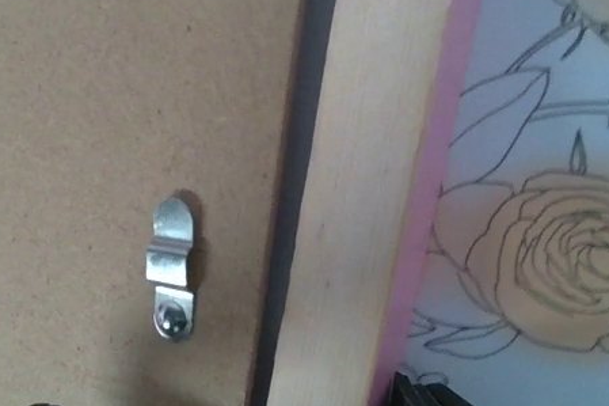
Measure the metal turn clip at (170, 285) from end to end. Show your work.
Actual size ~ 3.0 cm
Opposite edges: (170, 198), (170, 340)
Size in the image = 340 - 198 = 142 px
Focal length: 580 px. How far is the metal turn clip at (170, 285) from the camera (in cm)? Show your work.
Distance = focal length * actual size / size in the image = 580 * 3.0 / 142 = 12.3 cm
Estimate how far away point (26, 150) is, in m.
0.14
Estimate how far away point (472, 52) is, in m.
0.09
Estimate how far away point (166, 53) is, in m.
0.12
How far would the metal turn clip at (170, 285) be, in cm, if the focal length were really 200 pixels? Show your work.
Distance = focal length * actual size / size in the image = 200 * 3.0 / 142 = 4.2 cm
